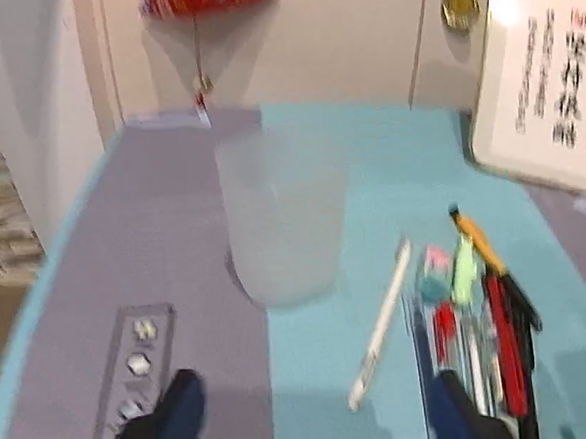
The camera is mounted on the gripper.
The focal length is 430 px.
<question>Consider two statements: the frosted plastic cup located at <284, 245> is to the right of the medal located at <459, 5>, and the frosted plastic cup located at <284, 245> is to the left of the medal located at <459, 5>. Which statement holds, the first claim or the second claim?</question>
<answer>The second claim.</answer>
<question>To make the frosted plastic cup located at <284, 245> as far from the camera as the medal located at <459, 5>, which way would the frosted plastic cup located at <284, 245> need to move, away from the camera or toward the camera?</question>
<answer>Away from the camera.</answer>
<question>Suppose a robot labels objects in order along a horizontal pass, and the medal located at <459, 5> gets an earlier label than the frosted plastic cup located at <284, 245>. Did it start at the right or left?</question>
<answer>Right.</answer>
<question>Scanning upward from the bottom edge of the image, which of the medal located at <459, 5> or the white pen located at <358, 391> do you hit last?</question>
<answer>The medal.</answer>
<question>If the image is covered over from the bottom upward, is the frosted plastic cup located at <284, 245> hidden before the white pen located at <358, 391>?</question>
<answer>No.</answer>
